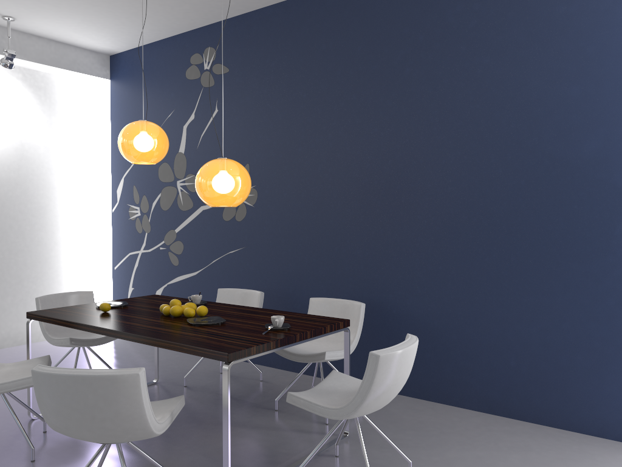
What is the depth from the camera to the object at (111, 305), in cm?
414.6
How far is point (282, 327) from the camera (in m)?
3.269
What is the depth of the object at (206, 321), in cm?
347.1
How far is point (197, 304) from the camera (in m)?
4.197
